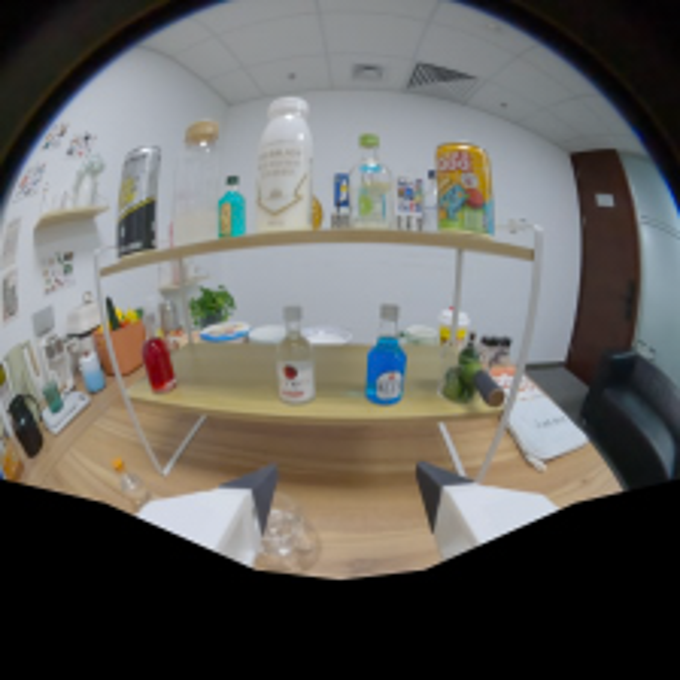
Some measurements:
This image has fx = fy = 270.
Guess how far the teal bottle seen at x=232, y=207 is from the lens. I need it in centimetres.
30.1 centimetres.
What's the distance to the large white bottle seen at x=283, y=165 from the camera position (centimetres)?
18.4 centimetres.
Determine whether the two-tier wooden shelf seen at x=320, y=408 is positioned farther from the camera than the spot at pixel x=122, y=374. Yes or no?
No.
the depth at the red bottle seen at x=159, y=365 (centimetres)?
26.6 centimetres.
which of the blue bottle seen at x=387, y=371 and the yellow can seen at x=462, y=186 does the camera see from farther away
The blue bottle.
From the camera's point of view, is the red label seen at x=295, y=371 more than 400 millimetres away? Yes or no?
No.
